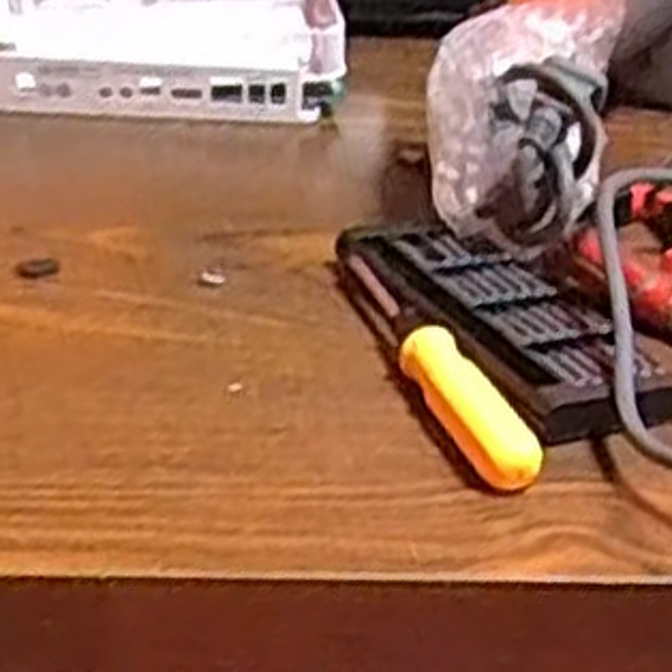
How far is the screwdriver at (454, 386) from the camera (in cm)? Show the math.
Opposite edges: (343, 256), (531, 486)
True size parallel to the image plane ≈ 10.5 cm
Apparent size = sqrt((531 - 343)^2 + (486 - 256)^2) = 297 px
Focal length ≈ 1470 px
Depth = focal length * true size / apparent size = 1470 * 10.5 / 297 = 52.0 cm
